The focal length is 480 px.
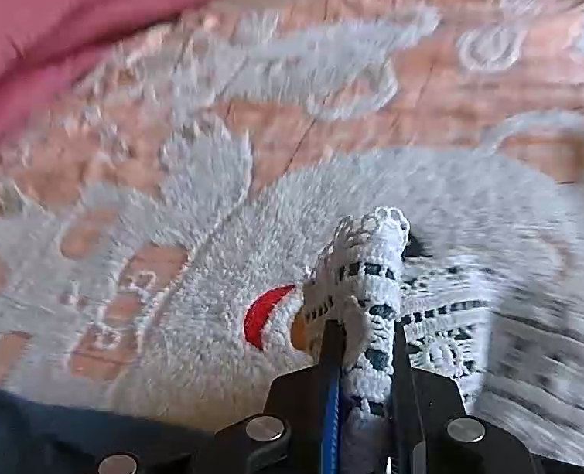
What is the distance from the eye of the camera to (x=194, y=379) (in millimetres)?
238

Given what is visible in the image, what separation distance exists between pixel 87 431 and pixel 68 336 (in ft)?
0.33

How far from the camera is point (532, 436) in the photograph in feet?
0.54

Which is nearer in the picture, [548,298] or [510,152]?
[548,298]

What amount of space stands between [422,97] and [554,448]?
281 millimetres

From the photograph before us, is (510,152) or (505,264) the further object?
(510,152)

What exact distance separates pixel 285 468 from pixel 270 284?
0.19 meters

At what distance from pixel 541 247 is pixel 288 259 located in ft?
0.47

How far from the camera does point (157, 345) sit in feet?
0.85

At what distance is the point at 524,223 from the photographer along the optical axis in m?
0.24

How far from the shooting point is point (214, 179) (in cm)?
34.9

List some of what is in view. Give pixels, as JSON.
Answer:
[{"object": "white lace hem", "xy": [372, 284]}]

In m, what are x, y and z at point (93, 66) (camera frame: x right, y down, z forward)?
(-0.327, -0.266, 0.681)

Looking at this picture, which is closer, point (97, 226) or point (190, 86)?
point (97, 226)

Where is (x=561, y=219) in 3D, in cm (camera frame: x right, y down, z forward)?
(15.1, -0.9, 23.8)

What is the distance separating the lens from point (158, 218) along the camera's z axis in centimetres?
33.7

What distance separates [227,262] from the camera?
28.9cm

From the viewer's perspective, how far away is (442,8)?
47.4cm
